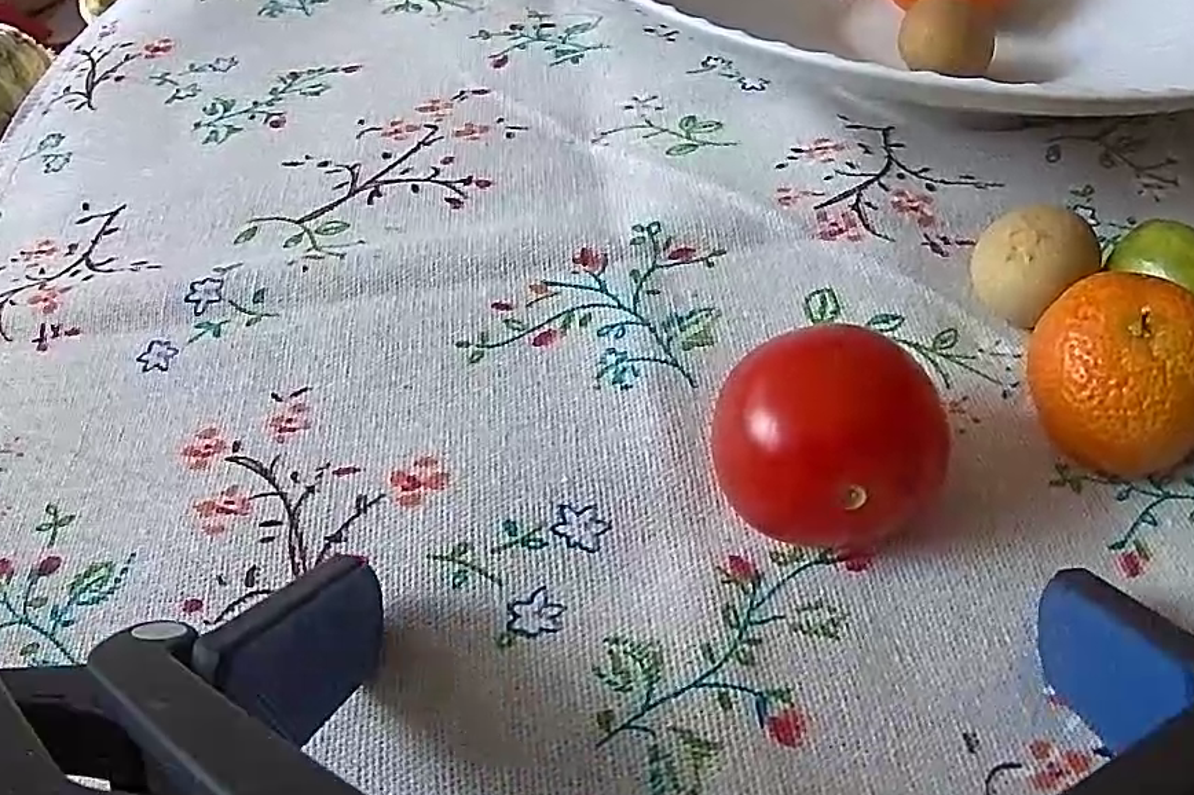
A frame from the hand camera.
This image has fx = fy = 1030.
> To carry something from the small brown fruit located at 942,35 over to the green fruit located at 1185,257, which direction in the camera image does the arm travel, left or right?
right
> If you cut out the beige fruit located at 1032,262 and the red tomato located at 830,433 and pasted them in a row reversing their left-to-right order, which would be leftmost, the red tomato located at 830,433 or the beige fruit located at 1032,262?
the beige fruit
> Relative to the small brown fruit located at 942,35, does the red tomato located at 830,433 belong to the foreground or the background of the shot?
the foreground
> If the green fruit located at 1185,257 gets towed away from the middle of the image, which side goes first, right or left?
right
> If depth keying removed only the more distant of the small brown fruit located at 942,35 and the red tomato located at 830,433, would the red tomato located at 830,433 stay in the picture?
yes
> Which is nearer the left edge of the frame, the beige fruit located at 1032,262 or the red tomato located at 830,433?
the red tomato
